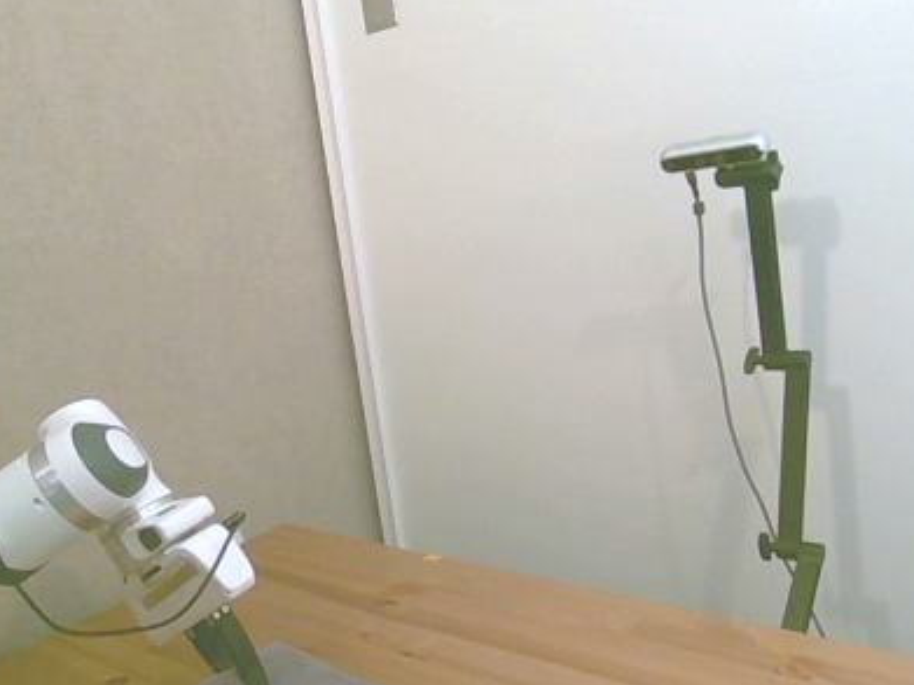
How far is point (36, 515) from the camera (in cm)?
82.5
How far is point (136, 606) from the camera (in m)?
0.996
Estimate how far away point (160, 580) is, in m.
0.950
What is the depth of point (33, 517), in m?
0.825
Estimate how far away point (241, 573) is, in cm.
88.7
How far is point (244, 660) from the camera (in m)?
0.932
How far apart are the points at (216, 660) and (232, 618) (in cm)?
5.6
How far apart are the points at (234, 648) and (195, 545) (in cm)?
12.4
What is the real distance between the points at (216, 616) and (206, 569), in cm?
7.1
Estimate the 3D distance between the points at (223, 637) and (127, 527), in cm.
14.5
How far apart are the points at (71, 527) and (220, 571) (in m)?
0.141
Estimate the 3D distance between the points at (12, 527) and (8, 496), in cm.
2.7
